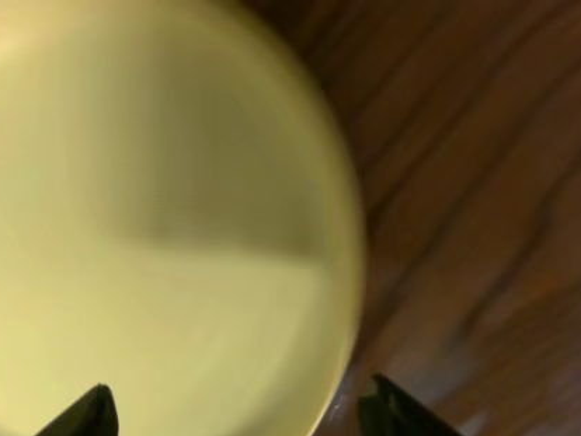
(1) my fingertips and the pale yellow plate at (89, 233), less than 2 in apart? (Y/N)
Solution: N.
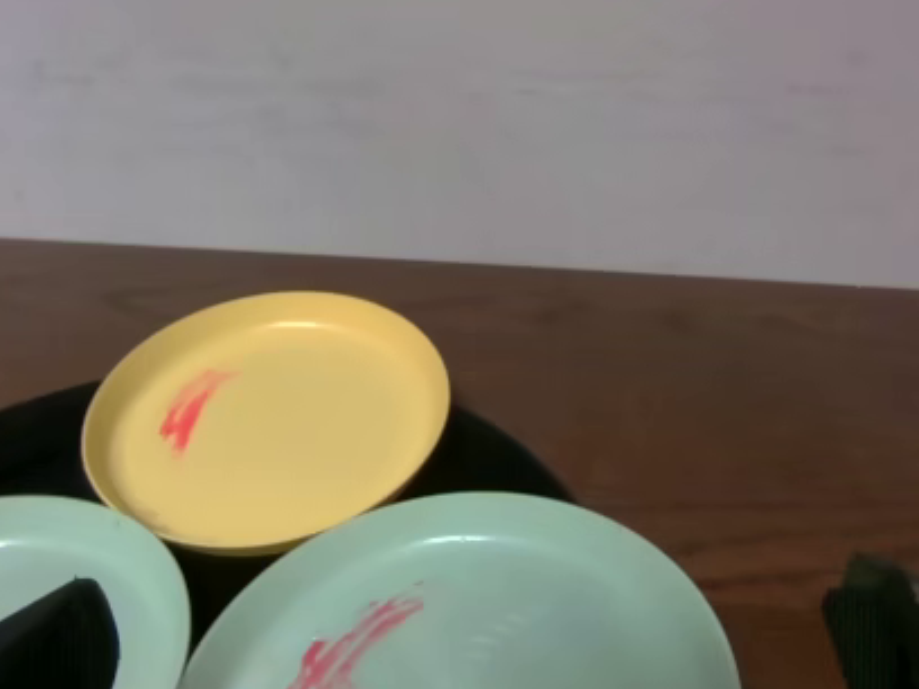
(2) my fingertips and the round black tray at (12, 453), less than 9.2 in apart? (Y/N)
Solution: N.
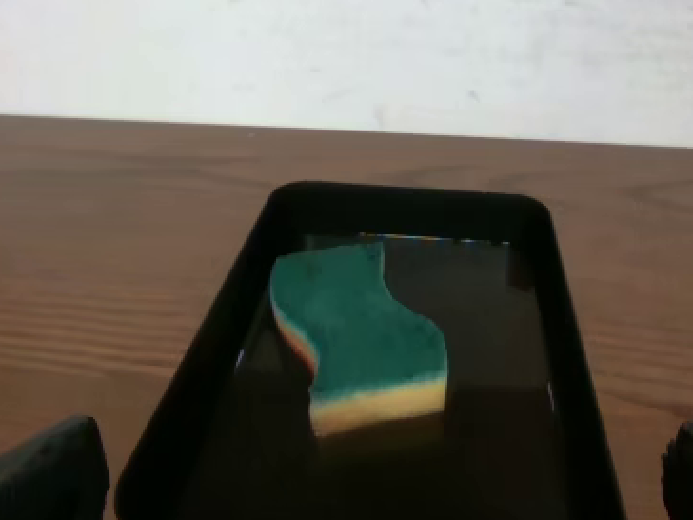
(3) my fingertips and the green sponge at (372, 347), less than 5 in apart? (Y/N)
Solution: N.
